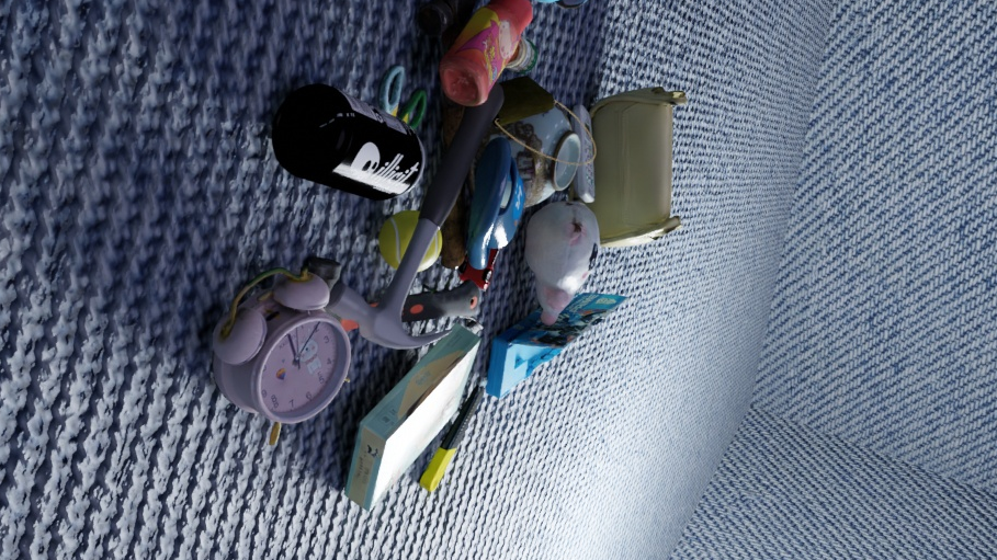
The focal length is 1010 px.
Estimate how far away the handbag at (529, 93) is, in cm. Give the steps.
Edges: (501, 83), (590, 133)
True span ≈ 11.2 cm
Apparent span = √((590 − 501)² + (133 − 83)²) = 102 px
Distance from the camera = focal length × true span ÷ apparent span = 1010 × 11.2 ÷ 102 = 110.9 cm
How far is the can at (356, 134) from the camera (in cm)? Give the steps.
Edges: (277, 110), (419, 179)
True span ≈ 13.9 cm
Apparent span = √((419 − 277)² + (179 − 110)²) = 158 px
Distance from the camera = focal length × true span ÷ apparent span = 1010 × 13.9 ÷ 158 = 88.9 cm
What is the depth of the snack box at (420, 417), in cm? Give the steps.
Edges: (480, 342), (344, 491)
True span ≈ 23.3 cm
Apparent span = √((480 − 344)² + (491 − 342)²) = 202 px
Distance from the camera = focal length × true span ÷ apparent span = 1010 × 23.3 ÷ 202 = 116.5 cm
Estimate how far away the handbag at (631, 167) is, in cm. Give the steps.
Edges: (637, 89), (637, 244)
True span ≈ 22.3 cm
Apparent span = 244 − 89 = 155 px
Distance from the camera = focal length × true span ÷ apparent span = 1010 × 22.3 ÷ 155 = 145.3 cm
